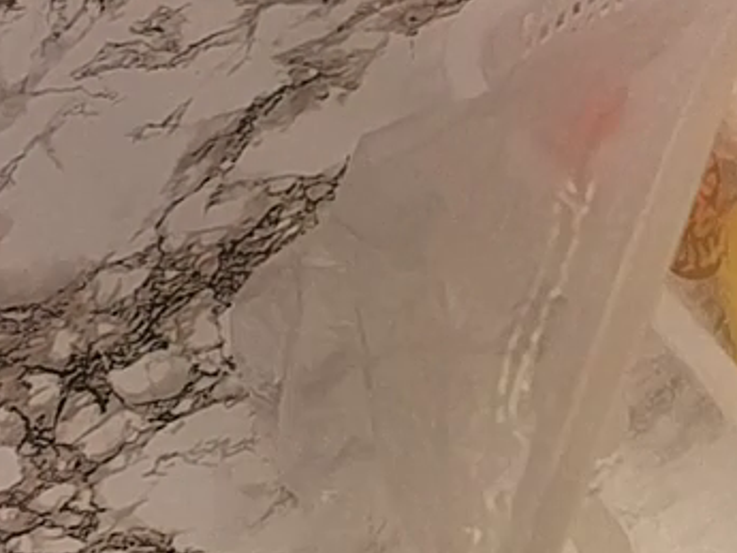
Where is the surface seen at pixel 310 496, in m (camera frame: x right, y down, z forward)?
(-0.027, 0.096, 0.308)

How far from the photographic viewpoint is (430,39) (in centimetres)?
36.9

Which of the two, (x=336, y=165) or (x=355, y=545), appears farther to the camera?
(x=336, y=165)

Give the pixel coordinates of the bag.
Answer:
(513,304)

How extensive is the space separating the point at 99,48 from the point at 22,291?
13.9cm

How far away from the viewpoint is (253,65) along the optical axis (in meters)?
0.366

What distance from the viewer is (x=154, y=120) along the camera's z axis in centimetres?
35.8

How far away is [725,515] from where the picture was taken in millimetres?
272

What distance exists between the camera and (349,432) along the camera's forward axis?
30.9 cm

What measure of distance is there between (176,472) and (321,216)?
13.7 cm

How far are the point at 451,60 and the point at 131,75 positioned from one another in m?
0.200

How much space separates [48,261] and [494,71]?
23.3 cm

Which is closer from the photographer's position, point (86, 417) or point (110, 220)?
point (86, 417)

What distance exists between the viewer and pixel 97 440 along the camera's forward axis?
1.036ft

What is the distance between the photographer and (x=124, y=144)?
355mm

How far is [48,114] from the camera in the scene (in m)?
0.361

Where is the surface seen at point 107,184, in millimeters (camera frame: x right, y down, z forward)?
(-133, -45, 349)

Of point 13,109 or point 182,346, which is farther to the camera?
point 13,109
